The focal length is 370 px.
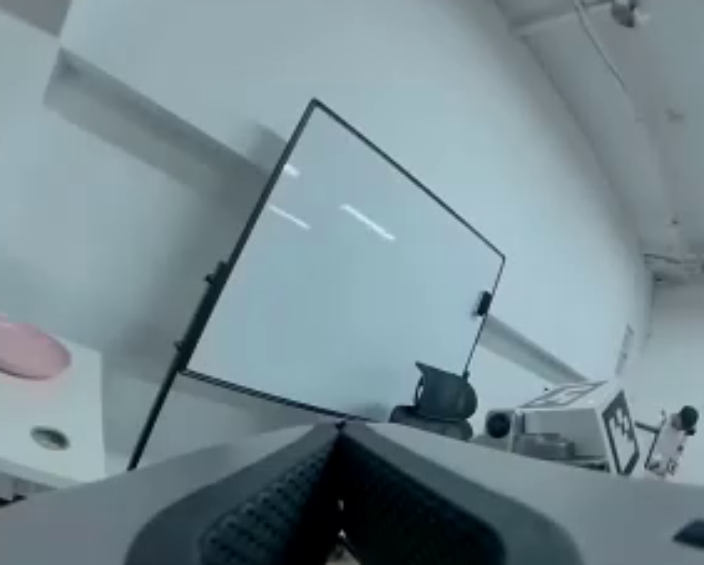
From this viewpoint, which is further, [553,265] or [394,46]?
[553,265]

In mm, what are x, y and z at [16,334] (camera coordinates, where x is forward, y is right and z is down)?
(710, -792, 145)

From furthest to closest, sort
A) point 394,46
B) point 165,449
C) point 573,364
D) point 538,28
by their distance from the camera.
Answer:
point 573,364, point 538,28, point 394,46, point 165,449

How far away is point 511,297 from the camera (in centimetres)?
212.3

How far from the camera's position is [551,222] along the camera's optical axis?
7.615ft

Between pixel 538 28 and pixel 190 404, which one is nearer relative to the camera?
pixel 190 404

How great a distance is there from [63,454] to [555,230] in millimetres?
2705

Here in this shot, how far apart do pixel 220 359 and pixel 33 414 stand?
0.55 m

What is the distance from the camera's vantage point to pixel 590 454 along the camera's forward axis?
0.20 m

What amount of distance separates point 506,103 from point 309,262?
1.57 meters

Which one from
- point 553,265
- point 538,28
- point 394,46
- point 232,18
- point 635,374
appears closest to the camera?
point 232,18

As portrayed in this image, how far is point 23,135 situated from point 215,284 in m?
0.78

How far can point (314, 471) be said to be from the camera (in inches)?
3.80

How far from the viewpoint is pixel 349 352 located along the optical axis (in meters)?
1.29

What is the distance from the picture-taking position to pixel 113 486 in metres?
0.07

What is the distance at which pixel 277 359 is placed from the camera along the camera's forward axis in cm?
114.0

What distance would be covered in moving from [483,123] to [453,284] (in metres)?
0.90

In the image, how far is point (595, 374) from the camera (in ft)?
10.60

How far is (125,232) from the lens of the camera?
3.582 feet

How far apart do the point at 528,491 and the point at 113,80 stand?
1265mm

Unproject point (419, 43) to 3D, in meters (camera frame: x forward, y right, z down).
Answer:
(1.481, 0.314, -1.066)

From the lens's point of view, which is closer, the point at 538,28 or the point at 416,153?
the point at 416,153

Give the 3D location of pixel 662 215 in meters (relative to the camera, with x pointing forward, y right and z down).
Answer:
(2.955, 2.926, -0.560)
